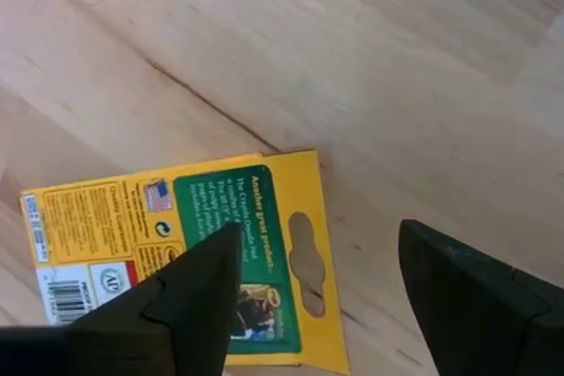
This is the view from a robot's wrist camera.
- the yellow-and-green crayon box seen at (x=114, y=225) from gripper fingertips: 2.8 inches
